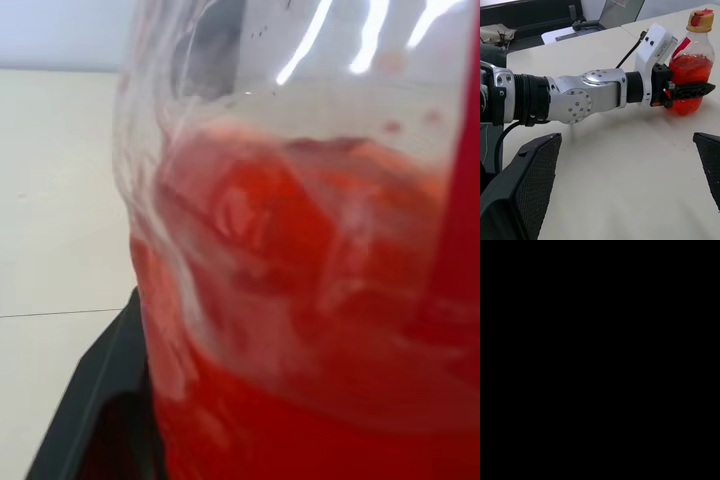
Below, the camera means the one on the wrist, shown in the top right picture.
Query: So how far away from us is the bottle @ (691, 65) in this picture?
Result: Around 27.1 centimetres.
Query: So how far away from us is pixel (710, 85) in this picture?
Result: Around 29.1 centimetres.
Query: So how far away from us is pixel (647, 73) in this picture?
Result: Around 27.7 centimetres.
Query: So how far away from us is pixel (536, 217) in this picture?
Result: Around 7.1 centimetres.
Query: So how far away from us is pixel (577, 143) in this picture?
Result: Around 33.4 centimetres.
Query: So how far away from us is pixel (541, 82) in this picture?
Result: Around 25.1 centimetres.
